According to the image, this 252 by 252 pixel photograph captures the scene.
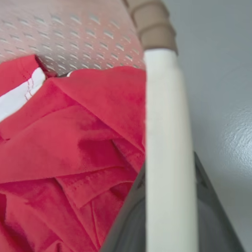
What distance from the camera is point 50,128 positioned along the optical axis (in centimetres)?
16.1

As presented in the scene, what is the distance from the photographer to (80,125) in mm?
156

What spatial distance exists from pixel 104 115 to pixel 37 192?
0.07 m

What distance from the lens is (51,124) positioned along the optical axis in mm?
161

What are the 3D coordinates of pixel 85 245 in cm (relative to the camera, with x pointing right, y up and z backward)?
(-2.7, -8.1, -15.2)

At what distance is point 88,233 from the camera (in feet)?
0.49

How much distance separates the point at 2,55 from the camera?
198 millimetres

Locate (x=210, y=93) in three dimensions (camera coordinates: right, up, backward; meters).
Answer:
(0.081, 0.032, -0.204)

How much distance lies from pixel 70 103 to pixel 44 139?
0.03 m

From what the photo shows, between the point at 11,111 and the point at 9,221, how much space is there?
83 millimetres

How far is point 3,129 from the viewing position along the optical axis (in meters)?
0.19

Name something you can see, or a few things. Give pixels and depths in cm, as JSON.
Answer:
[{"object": "garment", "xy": [63, 166], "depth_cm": 15.2}]

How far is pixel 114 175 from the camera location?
159 millimetres

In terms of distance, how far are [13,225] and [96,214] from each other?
0.07 metres

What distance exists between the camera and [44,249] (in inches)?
6.33
